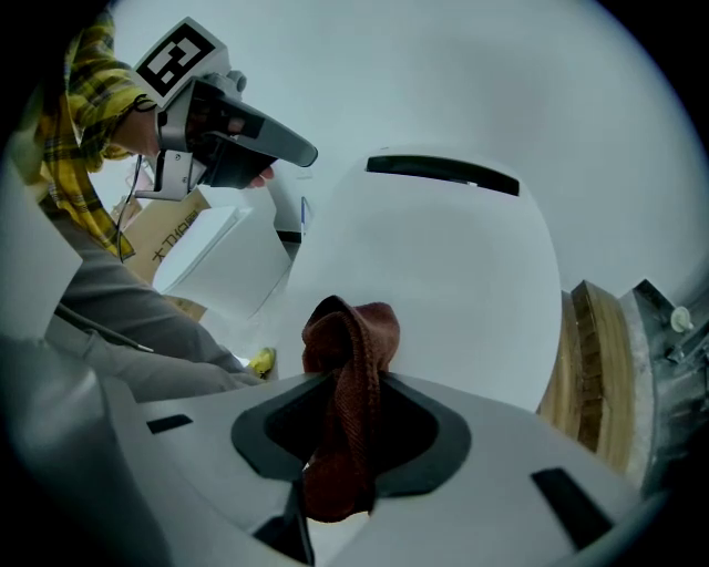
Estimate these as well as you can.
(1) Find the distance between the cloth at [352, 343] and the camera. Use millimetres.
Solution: About 99 millimetres from the camera.
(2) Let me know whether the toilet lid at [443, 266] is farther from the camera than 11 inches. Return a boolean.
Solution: false
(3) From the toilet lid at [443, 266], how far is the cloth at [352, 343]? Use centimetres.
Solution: I get 14.7 centimetres.
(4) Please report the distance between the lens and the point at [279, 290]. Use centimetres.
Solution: Close to 83.5 centimetres.
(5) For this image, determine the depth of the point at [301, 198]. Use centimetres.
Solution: Depth: 71.9 centimetres.
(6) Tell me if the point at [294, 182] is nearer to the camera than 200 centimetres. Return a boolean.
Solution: true
